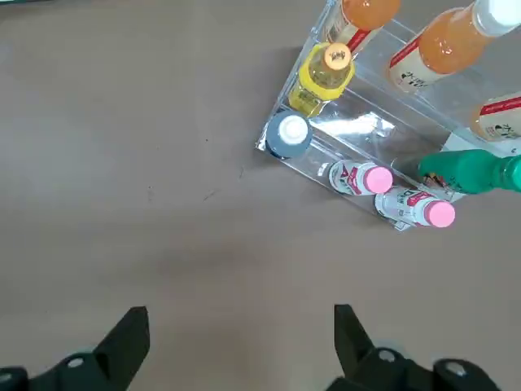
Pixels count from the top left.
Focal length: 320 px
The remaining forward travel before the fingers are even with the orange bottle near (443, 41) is 18.5 cm.
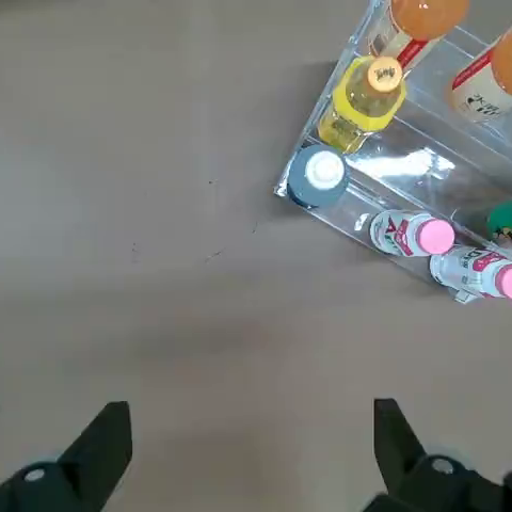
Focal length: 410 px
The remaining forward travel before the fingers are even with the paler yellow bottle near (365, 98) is 22.2 cm.
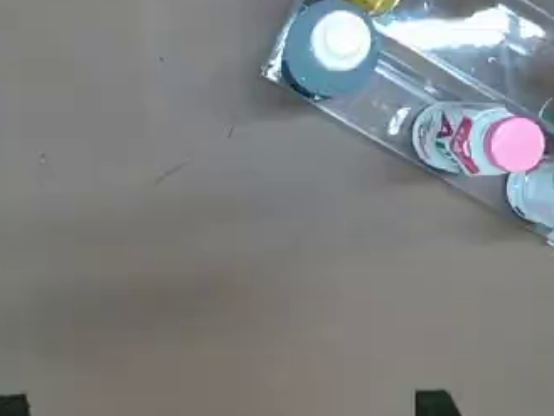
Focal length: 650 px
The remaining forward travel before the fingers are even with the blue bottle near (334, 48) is 28.8 cm.
